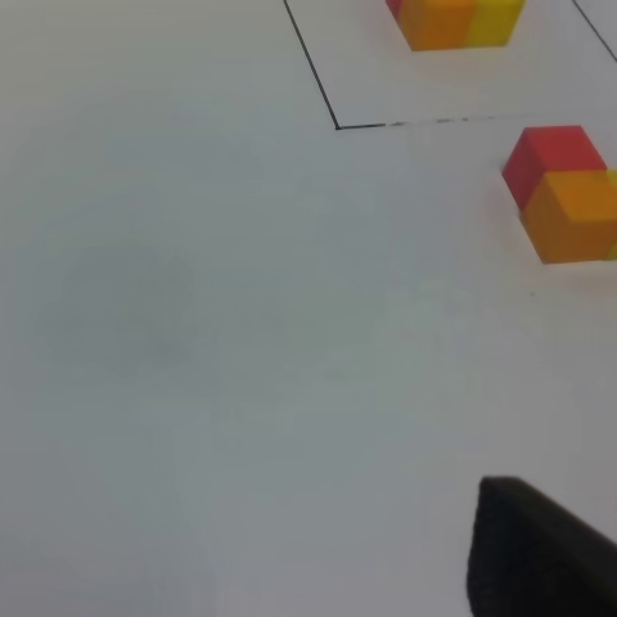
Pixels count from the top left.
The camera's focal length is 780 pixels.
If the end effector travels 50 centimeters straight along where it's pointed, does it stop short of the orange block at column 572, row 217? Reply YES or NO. NO
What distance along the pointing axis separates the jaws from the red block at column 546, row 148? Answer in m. 0.382 meters
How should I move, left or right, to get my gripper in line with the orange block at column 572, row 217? right
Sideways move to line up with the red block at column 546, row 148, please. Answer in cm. 20.1 centimeters to the right
